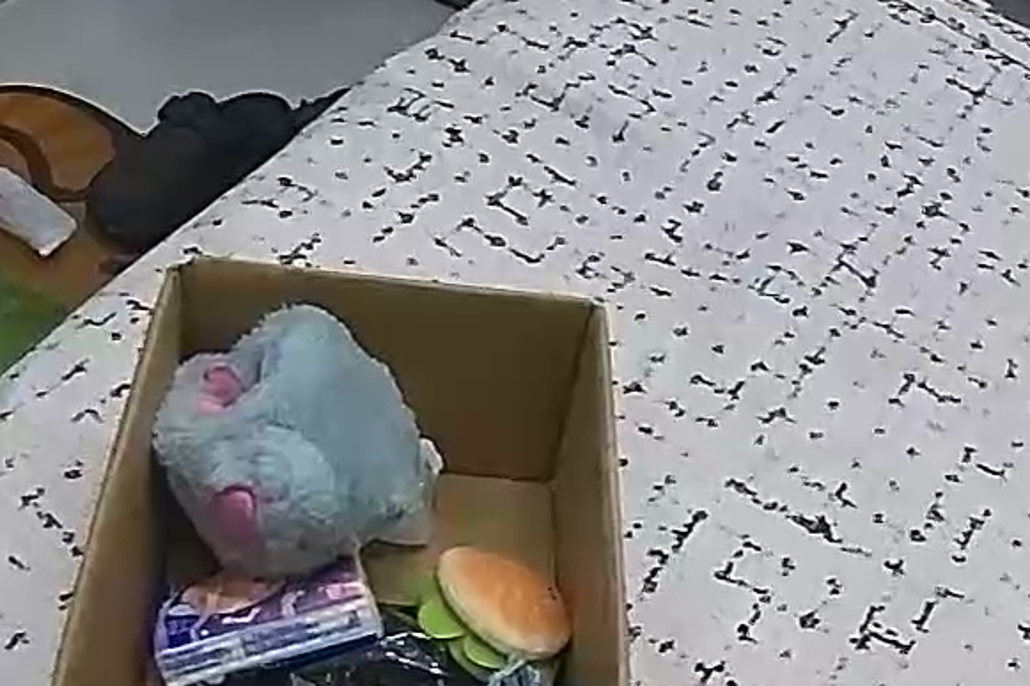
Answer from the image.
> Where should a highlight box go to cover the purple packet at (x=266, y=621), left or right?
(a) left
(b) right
a
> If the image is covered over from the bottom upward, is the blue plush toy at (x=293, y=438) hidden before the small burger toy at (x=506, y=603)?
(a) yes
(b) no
b
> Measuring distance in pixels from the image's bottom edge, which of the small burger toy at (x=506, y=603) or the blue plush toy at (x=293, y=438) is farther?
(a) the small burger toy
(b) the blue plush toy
b
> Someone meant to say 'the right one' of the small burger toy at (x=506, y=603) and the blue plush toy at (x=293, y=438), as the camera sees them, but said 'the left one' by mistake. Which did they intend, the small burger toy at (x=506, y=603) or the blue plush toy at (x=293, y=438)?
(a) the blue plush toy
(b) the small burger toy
b
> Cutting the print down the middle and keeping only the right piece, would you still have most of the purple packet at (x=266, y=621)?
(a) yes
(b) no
b
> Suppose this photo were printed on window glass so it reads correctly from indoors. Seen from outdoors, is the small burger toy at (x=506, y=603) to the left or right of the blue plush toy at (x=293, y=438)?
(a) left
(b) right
a
